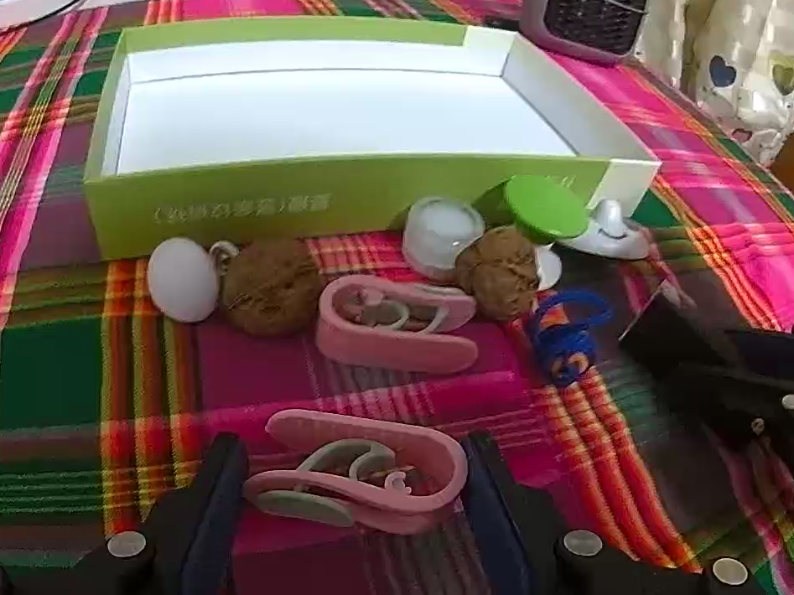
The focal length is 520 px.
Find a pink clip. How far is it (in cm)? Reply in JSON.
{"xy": [377, 338], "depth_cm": 14.2}
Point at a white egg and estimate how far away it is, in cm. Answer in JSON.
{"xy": [182, 278], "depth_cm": 14.3}
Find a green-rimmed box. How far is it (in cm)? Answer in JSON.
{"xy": [247, 127], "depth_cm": 23.1}
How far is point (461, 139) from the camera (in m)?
0.249
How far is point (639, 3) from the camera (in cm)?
33.9
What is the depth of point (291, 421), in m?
0.123
